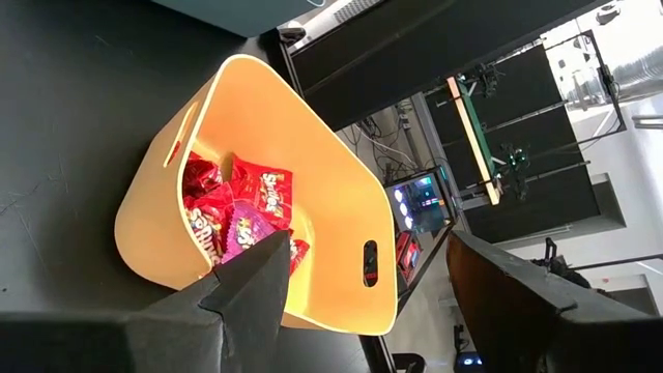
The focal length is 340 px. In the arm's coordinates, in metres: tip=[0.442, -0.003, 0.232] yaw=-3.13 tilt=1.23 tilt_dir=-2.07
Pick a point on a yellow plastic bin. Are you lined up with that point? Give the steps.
Yellow plastic bin: at (300, 187)
Going straight down, the gripper lands at: (66, 334)
Offset right in the picture ~ 0.170 m
Offset up in the picture ~ 0.200 m
Picture right, in the arm's axes = (cos(yaw), sin(yaw)) = (cos(-3.13), sin(-3.13)) = (-1.000, -0.012)
Picture up, in the arm's axes = (-sin(yaw), cos(yaw)) = (0.012, -1.000)
Move = offset right * picture right + offset up * picture up = 0.170 * (-1.000, -0.012) + 0.200 * (0.012, -1.000) = (-0.168, -0.202) m
New position = tip + move = (0.442, -0.003) + (-0.168, -0.202) = (0.274, -0.205) m
Length of the move = sqrt((-0.168)**2 + (-0.202)**2) = 0.263 m
Lined up (within 0.02 m)? 0.263 >= 0.02, so no
